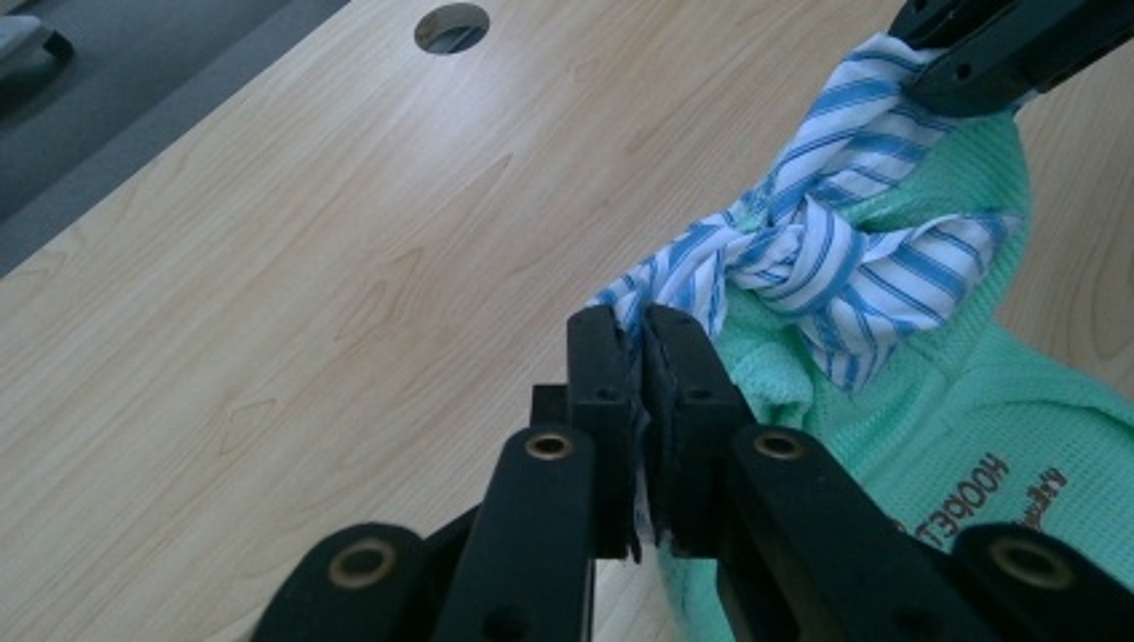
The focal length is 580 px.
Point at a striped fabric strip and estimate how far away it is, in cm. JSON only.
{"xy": [867, 287], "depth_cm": 11.4}
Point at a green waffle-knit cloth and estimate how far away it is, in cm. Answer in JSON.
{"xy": [982, 437], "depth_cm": 20.4}
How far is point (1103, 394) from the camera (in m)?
0.206
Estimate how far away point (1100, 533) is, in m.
0.191
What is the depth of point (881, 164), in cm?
11.5
